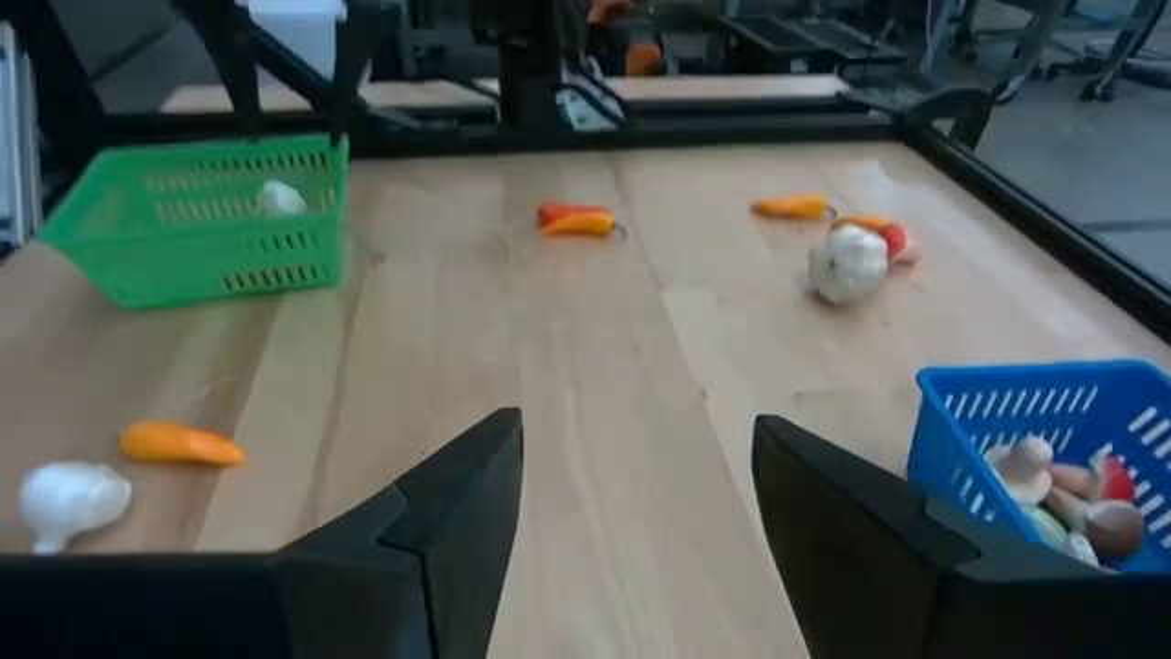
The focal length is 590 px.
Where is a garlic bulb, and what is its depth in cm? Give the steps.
Pixel: (75, 493)
Edge pixels: (54, 464), (87, 529)
Size in pixels = sqrt((87 - 54)^2 + (529 - 464)^2) = 73 px
True size ≈ 2.9 cm
Distance from the camera = focal length * true size / size in pixels = 590 * 2.9 / 73 = 23.4 cm
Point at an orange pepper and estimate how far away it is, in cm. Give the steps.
Pixel: (156, 440)
Edge pixels: (119, 438), (236, 445)
Size in pixels = sqrt((236 - 119)^2 + (445 - 438)^2) = 117 px
True size ≈ 5.2 cm
Distance from the camera = focal length * true size / size in pixels = 590 * 5.2 / 117 = 26.2 cm
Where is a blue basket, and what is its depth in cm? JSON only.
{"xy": [1087, 403], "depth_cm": 26.8}
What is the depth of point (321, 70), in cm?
48.4
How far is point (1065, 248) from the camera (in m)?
0.423
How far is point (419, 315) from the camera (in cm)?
35.8
